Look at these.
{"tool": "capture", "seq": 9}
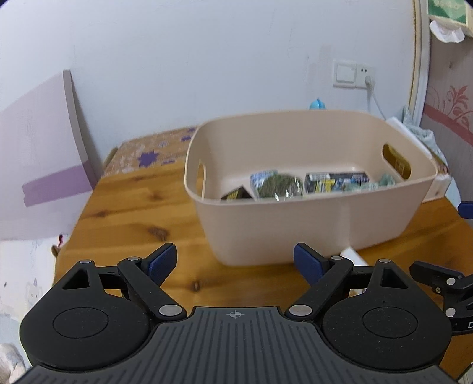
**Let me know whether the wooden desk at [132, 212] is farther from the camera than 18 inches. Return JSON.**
{"value": false}

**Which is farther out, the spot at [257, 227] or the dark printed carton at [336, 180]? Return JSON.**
{"value": "dark printed carton at [336, 180]"}

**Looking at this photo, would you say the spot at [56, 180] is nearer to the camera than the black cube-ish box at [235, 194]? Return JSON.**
{"value": false}

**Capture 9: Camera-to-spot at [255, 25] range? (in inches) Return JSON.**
{"value_in": 18.0}

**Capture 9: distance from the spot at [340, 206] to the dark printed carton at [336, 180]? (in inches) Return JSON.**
{"value_in": 6.7}

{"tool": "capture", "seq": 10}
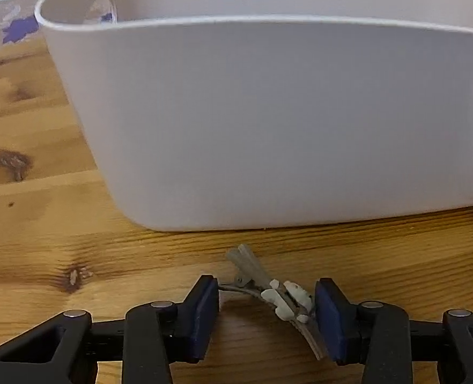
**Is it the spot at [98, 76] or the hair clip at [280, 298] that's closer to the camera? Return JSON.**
{"value": "spot at [98, 76]"}

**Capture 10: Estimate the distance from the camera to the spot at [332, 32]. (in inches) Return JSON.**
{"value_in": 4.1}

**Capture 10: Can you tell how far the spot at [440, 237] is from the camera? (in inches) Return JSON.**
{"value_in": 7.5}

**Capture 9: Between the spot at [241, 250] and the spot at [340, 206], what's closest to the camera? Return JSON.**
{"value": "spot at [340, 206]"}

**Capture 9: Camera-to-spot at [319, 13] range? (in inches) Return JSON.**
{"value_in": 17.1}

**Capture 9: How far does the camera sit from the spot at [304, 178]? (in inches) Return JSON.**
{"value_in": 14.5}

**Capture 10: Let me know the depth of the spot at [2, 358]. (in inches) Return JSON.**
{"value_in": 2.9}

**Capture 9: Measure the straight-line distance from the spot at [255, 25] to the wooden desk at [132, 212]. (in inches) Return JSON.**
{"value_in": 21.3}

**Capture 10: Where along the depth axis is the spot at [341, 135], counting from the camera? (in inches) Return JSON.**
{"value_in": 5.4}

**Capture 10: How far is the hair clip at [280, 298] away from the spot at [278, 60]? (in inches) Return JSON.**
{"value_in": 3.6}

